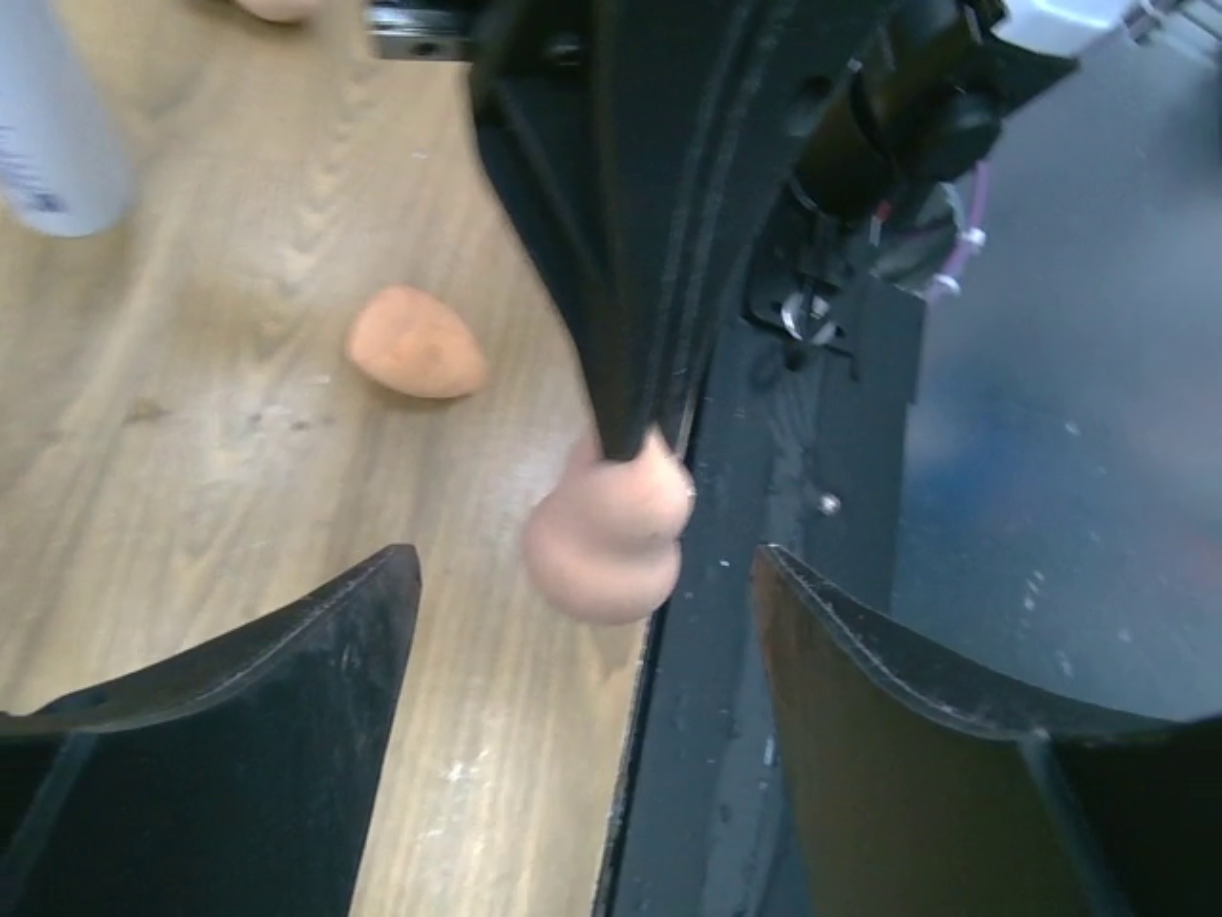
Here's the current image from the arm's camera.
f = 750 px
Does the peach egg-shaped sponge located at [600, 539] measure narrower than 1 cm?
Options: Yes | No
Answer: No
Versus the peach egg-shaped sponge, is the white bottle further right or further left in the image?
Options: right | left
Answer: left
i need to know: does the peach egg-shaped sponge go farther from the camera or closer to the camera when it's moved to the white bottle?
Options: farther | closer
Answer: farther
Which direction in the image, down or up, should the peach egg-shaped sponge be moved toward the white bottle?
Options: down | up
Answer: up
